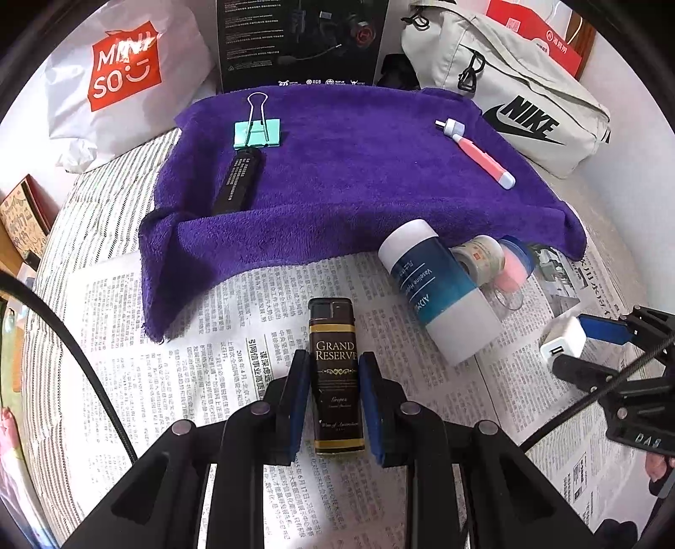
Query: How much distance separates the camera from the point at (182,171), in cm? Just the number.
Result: 14.2
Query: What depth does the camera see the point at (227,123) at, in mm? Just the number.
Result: 206
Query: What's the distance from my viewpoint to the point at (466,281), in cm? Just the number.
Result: 11.8
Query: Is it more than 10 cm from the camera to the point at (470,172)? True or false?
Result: True.
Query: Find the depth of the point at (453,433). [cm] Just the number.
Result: 6.8
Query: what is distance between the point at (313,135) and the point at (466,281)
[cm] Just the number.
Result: 19.3
